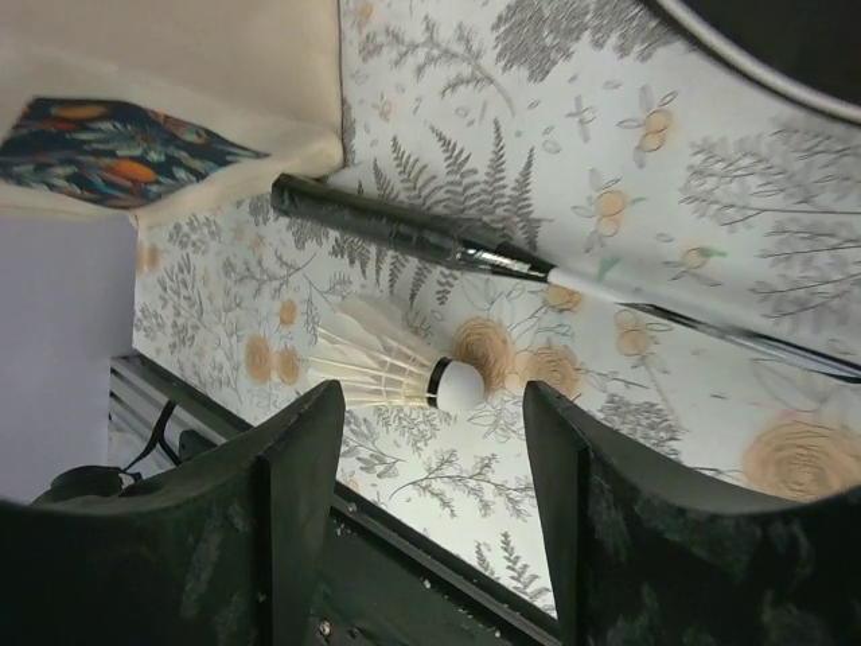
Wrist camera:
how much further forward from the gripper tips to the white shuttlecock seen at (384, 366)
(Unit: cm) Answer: 7.4
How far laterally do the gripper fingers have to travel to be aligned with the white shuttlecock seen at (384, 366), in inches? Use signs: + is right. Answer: -0.9
